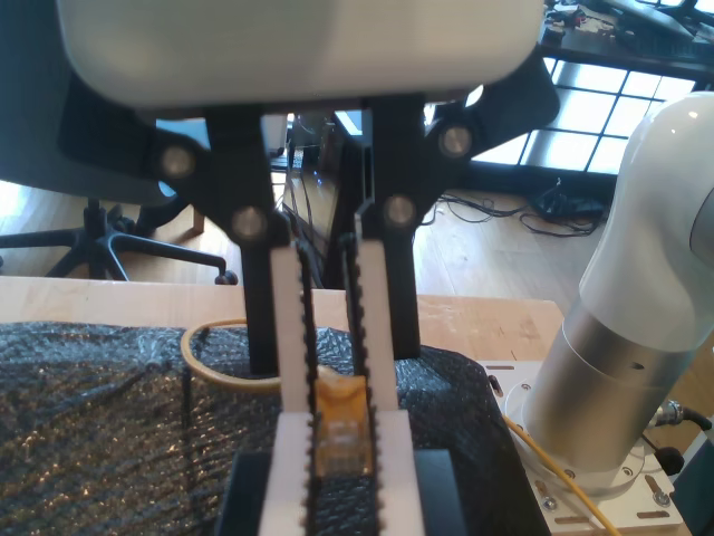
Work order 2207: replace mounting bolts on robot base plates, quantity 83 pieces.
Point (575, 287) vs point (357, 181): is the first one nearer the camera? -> no
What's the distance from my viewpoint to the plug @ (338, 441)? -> 0.4 ft, roughly.
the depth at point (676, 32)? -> Looks like 6.9 ft.
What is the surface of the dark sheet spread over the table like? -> Shiny and wrinkled
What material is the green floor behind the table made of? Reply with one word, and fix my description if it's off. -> Brown
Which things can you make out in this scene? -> Gripper, robot arm, table, dark plastic sheet, office chair base, cables, windows
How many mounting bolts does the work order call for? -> 83 pieces
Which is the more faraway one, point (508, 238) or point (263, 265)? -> The more distant is point (508, 238).
